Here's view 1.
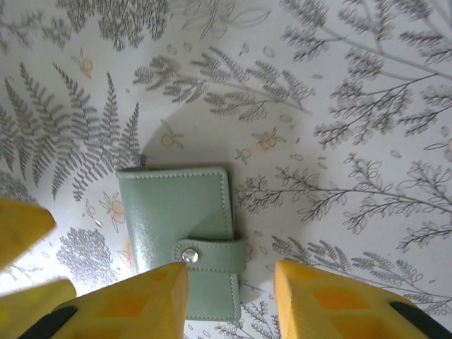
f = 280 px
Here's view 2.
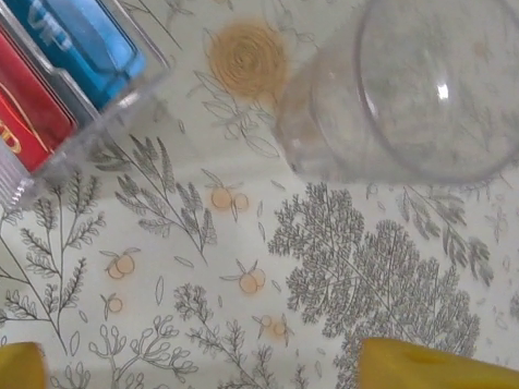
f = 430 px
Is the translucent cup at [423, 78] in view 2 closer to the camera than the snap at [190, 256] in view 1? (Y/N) N
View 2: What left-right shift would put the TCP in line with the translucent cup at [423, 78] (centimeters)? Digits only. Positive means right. +11.5
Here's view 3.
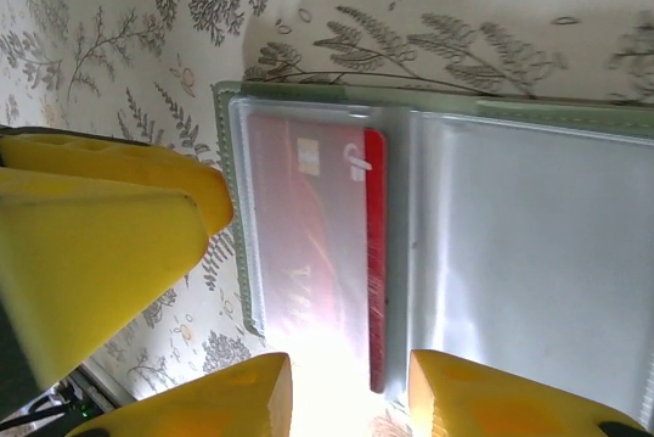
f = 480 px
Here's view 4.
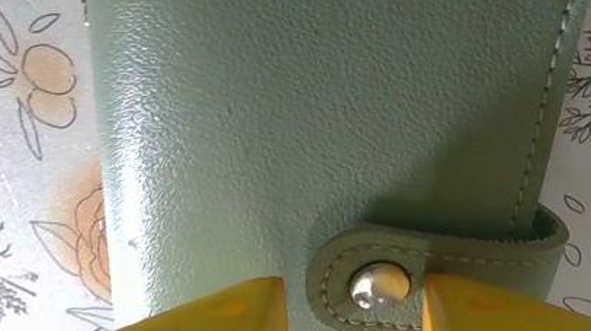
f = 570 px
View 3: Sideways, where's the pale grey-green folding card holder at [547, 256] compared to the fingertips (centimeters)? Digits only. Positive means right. +4.6
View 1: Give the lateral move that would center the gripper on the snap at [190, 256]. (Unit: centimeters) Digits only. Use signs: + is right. -2.3
